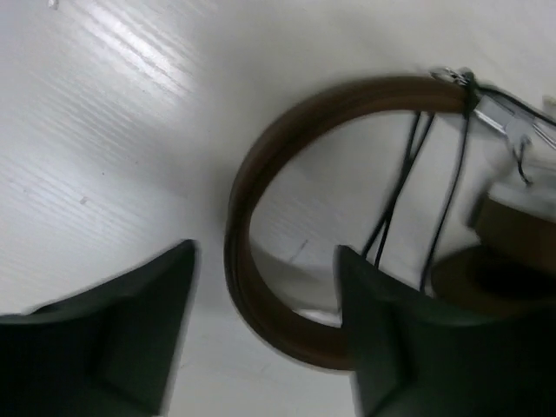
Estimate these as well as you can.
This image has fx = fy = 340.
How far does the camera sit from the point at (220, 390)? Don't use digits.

twenty-two centimetres

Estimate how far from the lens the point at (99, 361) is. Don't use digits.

seven centimetres

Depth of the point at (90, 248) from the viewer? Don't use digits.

seventeen centimetres

